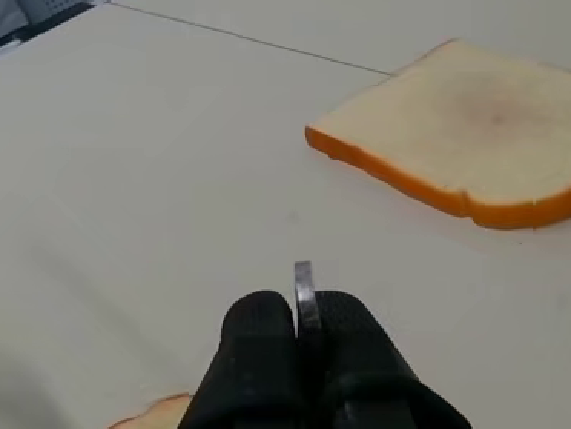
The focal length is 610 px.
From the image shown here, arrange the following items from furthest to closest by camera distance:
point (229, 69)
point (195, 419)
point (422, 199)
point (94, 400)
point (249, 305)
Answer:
1. point (229, 69)
2. point (422, 199)
3. point (94, 400)
4. point (249, 305)
5. point (195, 419)

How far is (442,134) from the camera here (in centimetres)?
28.7

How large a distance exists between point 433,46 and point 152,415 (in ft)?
0.930

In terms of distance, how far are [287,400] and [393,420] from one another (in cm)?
1.1

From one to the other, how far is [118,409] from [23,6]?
1.319m

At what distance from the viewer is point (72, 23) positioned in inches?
23.99

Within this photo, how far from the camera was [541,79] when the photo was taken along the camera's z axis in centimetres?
30.4

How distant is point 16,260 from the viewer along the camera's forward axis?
29.9 cm

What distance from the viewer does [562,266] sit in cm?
22.7

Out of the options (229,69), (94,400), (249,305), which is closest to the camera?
(249,305)

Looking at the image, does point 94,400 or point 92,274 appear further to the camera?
point 92,274

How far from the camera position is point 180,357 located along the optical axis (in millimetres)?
226

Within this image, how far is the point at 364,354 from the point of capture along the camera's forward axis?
7.3cm

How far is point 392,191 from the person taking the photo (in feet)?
0.923

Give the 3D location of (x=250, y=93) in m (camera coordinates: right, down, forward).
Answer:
(-0.022, -0.076, 0.389)

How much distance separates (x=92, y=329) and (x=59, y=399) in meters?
0.035

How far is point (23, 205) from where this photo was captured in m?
0.342

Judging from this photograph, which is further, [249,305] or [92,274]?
[92,274]

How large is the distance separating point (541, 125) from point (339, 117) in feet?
0.307

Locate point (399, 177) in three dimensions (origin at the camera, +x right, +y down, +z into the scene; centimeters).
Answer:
(5.0, -1.6, 27.4)

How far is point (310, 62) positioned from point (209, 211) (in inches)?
6.05

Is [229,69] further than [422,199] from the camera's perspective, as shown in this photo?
Yes

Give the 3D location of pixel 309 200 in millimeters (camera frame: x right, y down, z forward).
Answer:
(11, -6, 288)
